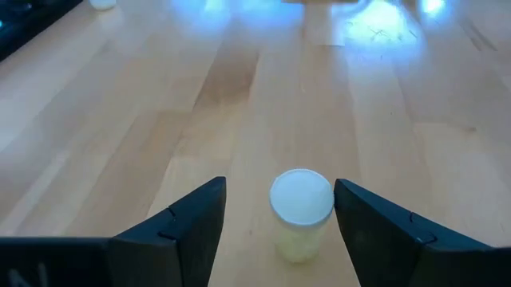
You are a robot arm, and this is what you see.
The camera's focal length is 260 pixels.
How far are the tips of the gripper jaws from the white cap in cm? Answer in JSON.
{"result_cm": 0.8}

